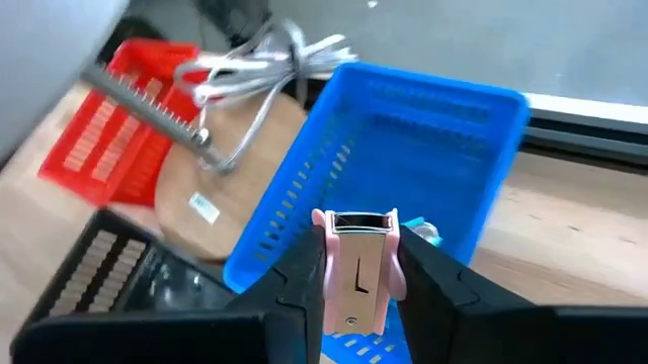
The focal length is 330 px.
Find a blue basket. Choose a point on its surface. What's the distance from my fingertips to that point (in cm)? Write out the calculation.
Where the fingertips would meet: pixel (362, 238), depth ~ 10.9 cm
Blue basket: pixel (406, 143), depth ~ 22.6 cm
Forward = object depth - fingertip depth = 22.6 - 10.9 = 11.7 cm
Right of the fingertips ~ 4.2 cm
Down from the fingertips ~ -4.6 cm
Straight-line distance = sqrt(forward**2 + right**2 + down**2) = sqrt(11.7**2 + 4.2**2 + (-4.6)**2) = 13.3 cm
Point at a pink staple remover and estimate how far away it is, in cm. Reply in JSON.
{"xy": [362, 273], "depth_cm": 9.7}
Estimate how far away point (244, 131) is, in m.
0.25
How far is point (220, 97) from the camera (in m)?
0.25
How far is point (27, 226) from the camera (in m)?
0.36
